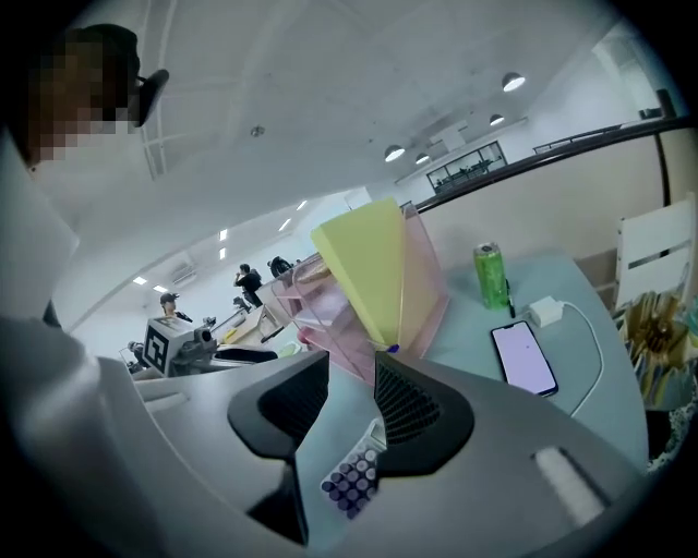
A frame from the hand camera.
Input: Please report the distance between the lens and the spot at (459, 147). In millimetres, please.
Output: Approx. 4041 mm
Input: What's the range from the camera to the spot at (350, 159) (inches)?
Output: Approx. 161.7 in
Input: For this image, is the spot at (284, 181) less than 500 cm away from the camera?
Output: Yes
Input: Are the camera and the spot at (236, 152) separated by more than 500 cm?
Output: No
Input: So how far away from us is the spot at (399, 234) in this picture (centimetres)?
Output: Approx. 35.6 cm
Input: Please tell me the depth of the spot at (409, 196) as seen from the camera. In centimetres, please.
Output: Approx. 611.6 cm
